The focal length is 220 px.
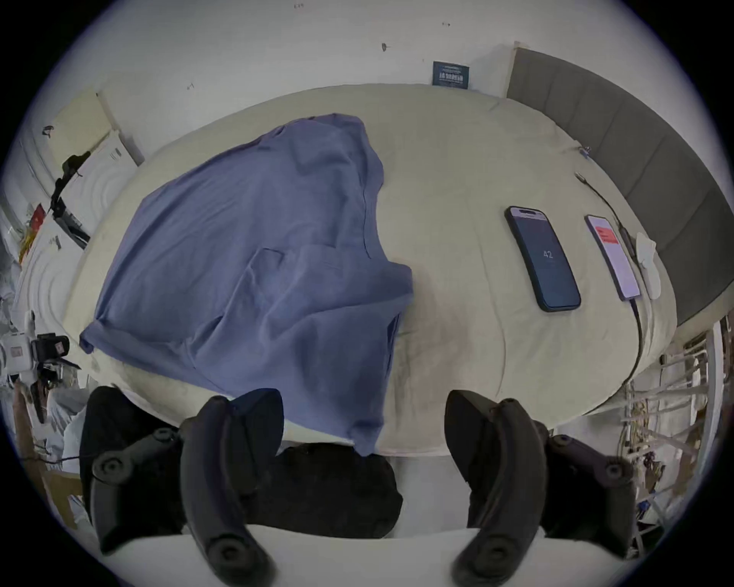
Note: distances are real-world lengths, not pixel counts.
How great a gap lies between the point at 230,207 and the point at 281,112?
0.482 m

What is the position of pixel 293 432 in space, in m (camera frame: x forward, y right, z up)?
(0.163, -0.067, -0.125)

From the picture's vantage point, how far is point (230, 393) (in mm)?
173

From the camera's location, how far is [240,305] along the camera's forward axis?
19.8cm

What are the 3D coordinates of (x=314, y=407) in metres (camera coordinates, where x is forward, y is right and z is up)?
(0.159, -0.043, -0.093)

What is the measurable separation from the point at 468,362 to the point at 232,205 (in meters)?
0.373

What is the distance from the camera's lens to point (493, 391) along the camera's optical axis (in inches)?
6.39

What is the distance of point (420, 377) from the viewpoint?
173 millimetres

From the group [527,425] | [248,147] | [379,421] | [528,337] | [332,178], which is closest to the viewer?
[527,425]

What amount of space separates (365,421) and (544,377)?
0.181 m

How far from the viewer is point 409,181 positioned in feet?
0.884

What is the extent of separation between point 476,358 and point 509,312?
6.2 centimetres

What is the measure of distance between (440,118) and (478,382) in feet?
1.728

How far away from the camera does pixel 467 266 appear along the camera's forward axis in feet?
0.697

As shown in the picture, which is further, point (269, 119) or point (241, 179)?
point (269, 119)

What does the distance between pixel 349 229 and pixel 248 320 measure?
14.5cm

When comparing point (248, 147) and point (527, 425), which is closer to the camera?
point (527, 425)

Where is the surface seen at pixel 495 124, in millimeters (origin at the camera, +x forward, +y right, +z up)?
(365, 318, 421)

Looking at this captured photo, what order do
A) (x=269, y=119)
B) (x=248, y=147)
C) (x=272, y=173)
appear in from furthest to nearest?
(x=269, y=119), (x=248, y=147), (x=272, y=173)

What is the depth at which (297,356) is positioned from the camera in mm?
170

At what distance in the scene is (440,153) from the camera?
0.299m

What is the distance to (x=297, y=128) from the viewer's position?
0.976 ft

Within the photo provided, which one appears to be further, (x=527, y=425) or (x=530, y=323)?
(x=530, y=323)
